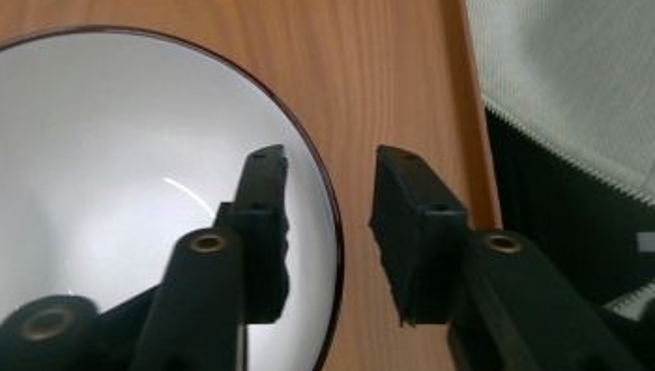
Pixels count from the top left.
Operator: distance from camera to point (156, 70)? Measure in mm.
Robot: 133 mm
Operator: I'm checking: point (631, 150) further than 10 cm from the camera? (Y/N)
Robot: Y
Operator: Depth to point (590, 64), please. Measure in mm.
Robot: 198 mm
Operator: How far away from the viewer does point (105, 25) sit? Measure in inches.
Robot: 6.5 in
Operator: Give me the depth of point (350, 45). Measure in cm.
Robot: 17.7 cm
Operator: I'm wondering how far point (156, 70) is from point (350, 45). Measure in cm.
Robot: 8.2 cm
